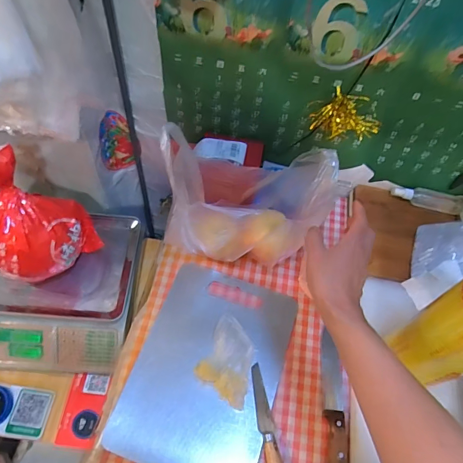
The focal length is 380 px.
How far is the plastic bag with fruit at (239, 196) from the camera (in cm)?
63.5
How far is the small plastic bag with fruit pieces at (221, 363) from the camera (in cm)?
63.4
